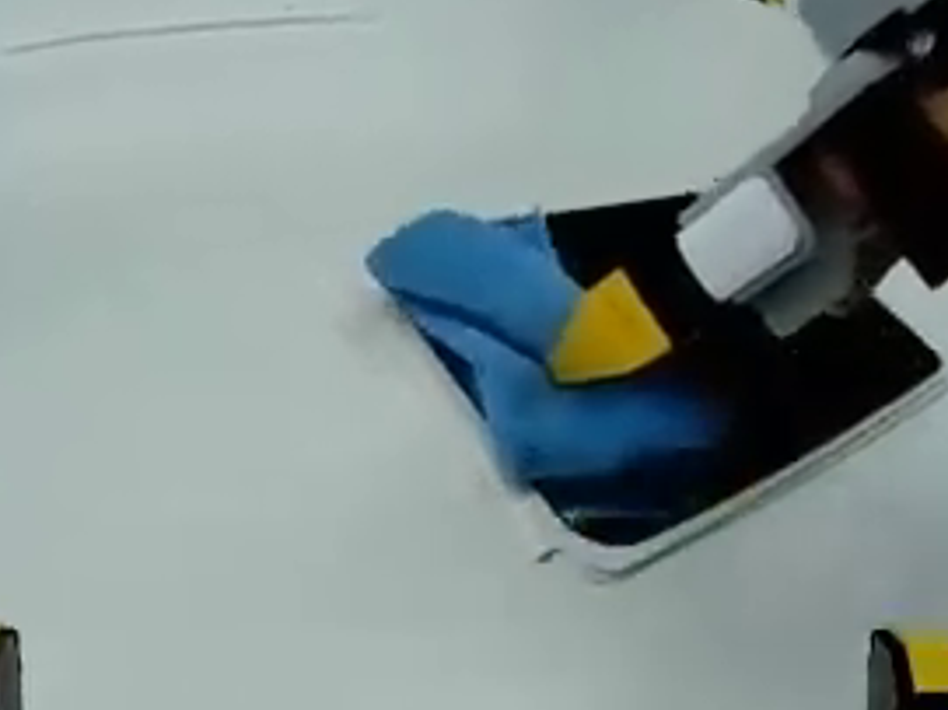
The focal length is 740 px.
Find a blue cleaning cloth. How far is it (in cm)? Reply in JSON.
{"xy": [487, 295], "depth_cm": 24.0}
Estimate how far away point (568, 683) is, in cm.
18.0
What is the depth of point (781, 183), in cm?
16.0
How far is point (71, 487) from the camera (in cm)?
20.7
